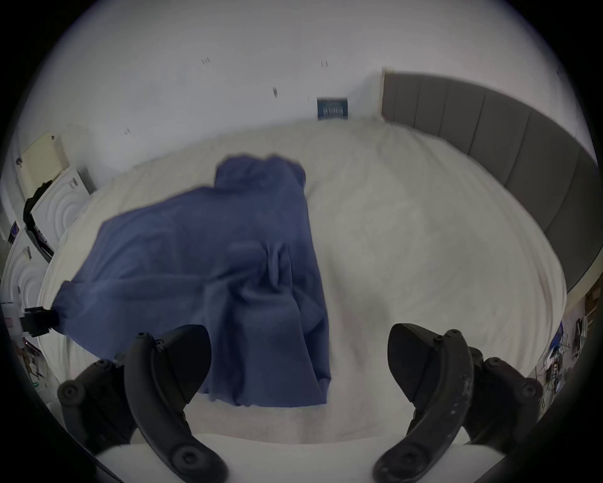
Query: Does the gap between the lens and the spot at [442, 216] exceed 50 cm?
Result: No
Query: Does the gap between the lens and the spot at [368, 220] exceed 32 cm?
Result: No
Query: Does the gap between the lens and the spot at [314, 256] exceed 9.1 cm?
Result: Yes
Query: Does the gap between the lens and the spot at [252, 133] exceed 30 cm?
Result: Yes
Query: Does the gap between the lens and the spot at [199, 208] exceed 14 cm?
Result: Yes
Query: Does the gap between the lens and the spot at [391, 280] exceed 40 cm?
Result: No
